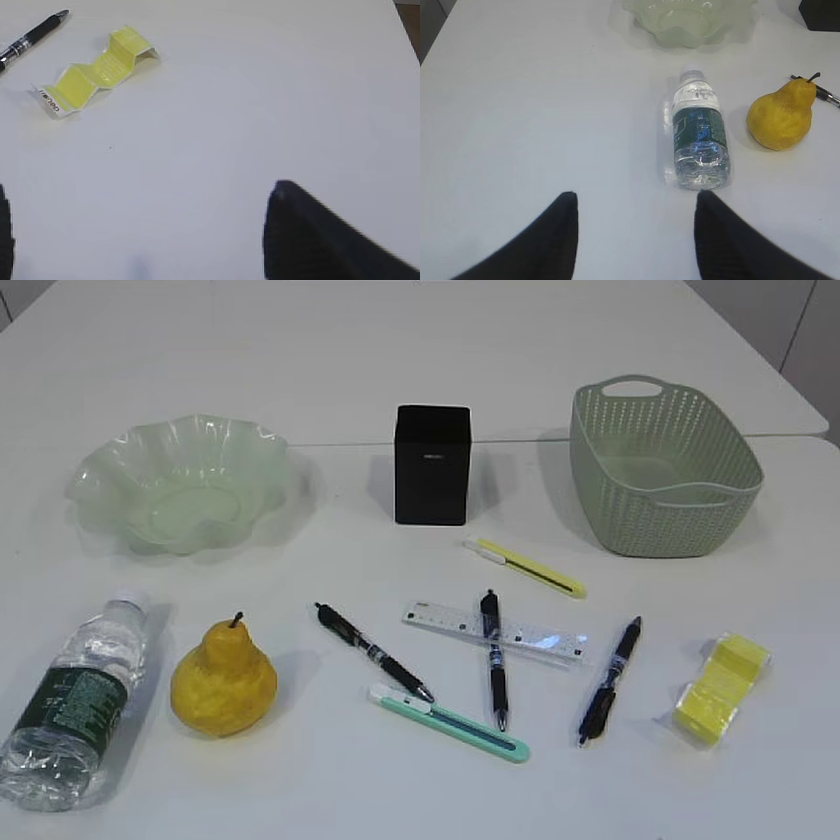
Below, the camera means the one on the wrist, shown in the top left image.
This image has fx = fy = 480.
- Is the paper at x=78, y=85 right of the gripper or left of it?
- Left.
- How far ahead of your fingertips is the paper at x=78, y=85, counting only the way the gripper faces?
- 0.287 m.
